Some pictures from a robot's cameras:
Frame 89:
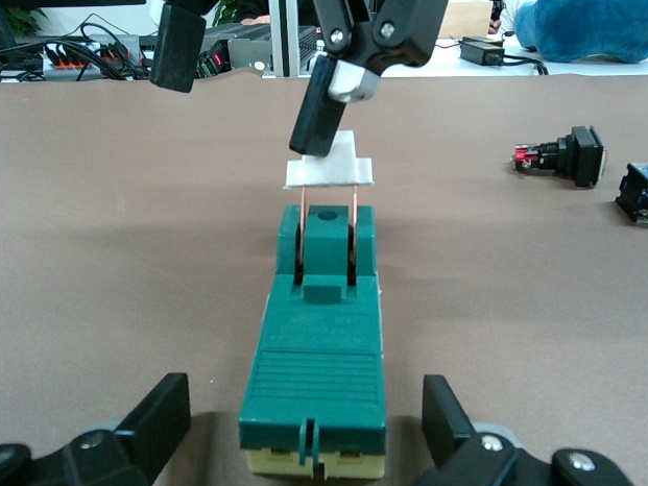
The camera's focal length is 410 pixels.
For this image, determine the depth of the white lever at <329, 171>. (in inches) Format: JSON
{"result_in": 7.2}

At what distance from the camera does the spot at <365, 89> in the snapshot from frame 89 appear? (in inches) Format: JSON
{"result_in": 6.5}

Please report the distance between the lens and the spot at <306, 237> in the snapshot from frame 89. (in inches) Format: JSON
{"result_in": 6.5}

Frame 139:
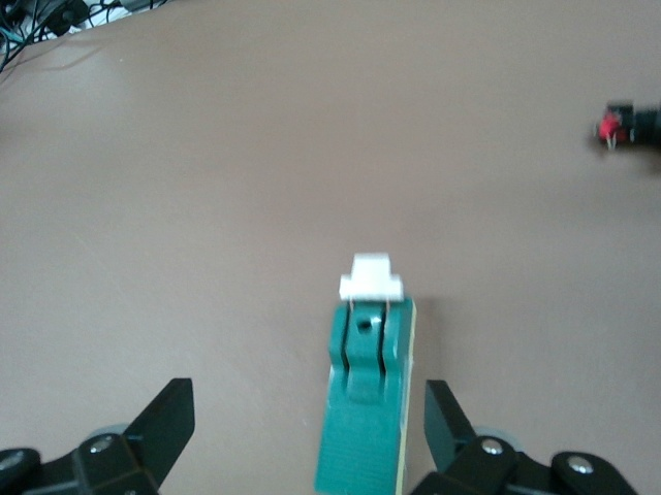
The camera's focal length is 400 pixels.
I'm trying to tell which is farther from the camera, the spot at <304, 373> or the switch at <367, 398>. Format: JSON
{"result": "spot at <304, 373>"}

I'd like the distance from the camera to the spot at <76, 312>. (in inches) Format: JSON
{"result_in": 14.7}

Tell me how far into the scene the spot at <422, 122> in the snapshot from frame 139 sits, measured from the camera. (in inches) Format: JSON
{"result_in": 14.0}

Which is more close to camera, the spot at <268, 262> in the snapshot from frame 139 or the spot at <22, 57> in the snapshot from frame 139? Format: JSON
{"result": "spot at <268, 262> in the snapshot from frame 139"}

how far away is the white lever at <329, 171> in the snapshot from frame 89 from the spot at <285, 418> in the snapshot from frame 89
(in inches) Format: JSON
{"result_in": 4.2}

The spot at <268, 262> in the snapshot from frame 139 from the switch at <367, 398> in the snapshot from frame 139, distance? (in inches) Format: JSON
{"result_in": 5.9}

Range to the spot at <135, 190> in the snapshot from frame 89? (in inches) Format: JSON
{"result_in": 12.4}

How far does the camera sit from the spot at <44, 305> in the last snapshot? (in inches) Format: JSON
{"result_in": 15.4}

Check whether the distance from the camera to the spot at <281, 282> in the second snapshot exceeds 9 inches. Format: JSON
{"result": true}

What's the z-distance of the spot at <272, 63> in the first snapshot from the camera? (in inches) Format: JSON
{"result_in": 27.7}

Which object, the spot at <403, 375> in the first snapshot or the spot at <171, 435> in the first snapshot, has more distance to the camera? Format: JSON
{"result": "spot at <403, 375> in the first snapshot"}

